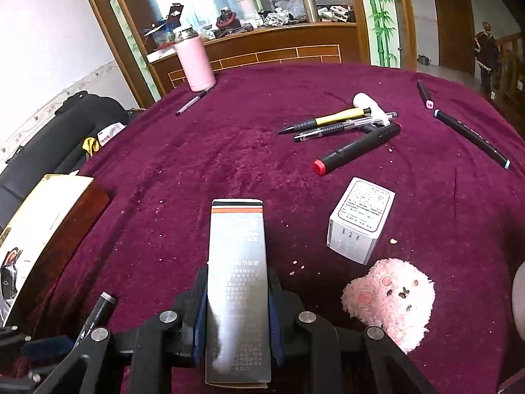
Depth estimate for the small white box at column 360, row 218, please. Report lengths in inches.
5.0 in
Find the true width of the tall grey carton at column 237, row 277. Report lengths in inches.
1.1 in
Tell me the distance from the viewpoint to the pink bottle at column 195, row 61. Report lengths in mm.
450 mm
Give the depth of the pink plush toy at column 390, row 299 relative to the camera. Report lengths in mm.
95 mm
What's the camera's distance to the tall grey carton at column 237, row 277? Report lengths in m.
0.100 m
